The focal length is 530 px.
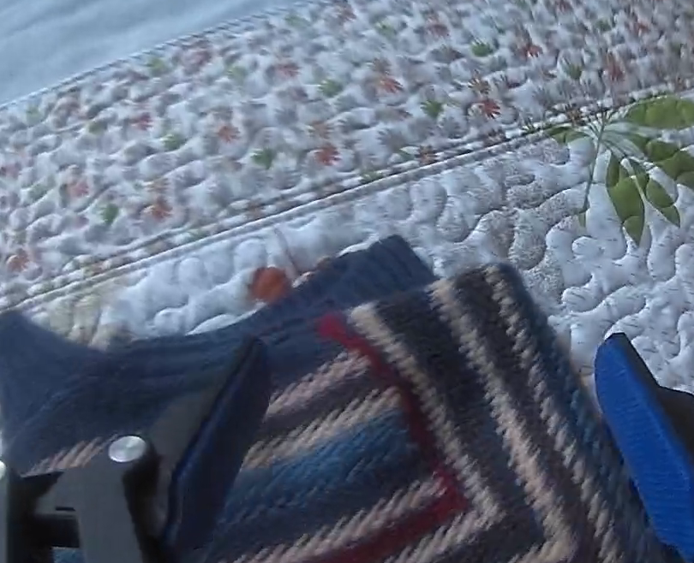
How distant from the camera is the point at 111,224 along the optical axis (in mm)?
289

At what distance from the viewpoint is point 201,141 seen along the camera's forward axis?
0.303 metres

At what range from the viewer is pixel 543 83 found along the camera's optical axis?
30.1cm

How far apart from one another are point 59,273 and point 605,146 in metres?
0.341

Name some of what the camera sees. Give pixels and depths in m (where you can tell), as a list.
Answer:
- floral quilt (518, 151): 0.292 m
- striped knit garment (384, 440)

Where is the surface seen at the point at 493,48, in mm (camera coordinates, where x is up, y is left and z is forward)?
(153, -94, 311)

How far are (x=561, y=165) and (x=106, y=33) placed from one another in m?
0.344

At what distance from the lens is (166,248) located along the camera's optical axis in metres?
0.283

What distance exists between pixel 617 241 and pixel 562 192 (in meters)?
0.044

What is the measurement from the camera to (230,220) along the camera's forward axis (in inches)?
11.30

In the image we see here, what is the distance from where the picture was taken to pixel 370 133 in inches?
11.67

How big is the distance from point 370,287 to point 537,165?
124 mm

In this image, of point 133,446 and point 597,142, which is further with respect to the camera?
point 597,142

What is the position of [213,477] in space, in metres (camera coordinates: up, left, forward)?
(-0.035, 0.024, 0.087)

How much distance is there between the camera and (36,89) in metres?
0.329

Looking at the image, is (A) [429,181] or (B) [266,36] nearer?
(A) [429,181]

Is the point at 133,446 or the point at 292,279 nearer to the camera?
the point at 133,446

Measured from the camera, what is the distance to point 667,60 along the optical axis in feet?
1.001
